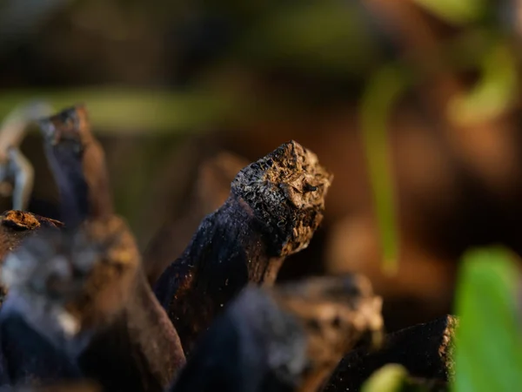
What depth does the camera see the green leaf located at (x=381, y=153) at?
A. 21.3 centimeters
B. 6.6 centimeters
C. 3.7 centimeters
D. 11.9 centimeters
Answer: D.
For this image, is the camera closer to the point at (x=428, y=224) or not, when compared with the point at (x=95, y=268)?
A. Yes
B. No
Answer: B.
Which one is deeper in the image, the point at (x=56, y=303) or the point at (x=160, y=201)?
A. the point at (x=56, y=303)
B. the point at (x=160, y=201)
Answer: B.
